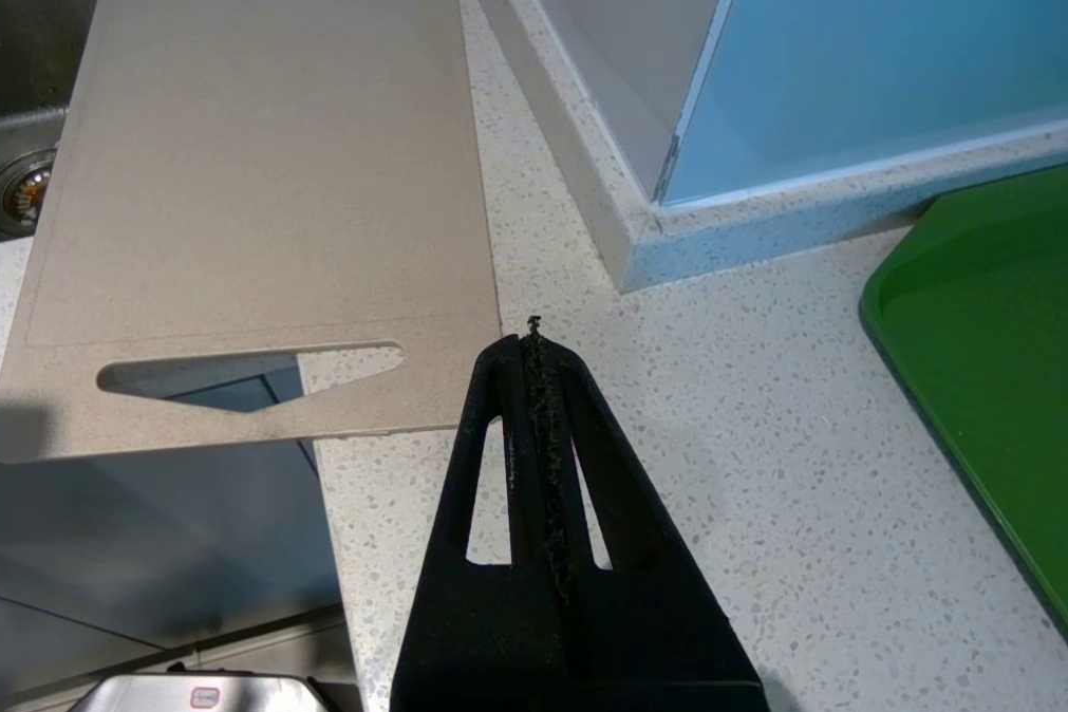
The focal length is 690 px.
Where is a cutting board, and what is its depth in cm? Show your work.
Location: (265, 228)
Opposite edges: (37, 232), (482, 198)
Span in pixels = sqrt((482 - 37)**2 + (232 - 198)**2) = 446 px
Actual span ~ 24.5 cm
Distance = focal length * actual span / span in pixels = 690 * 24.5 / 446 = 37.9 cm
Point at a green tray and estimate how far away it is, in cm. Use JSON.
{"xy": [997, 304], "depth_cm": 34.8}
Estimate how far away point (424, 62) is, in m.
0.42
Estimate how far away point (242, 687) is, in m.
0.81
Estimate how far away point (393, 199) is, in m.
0.38
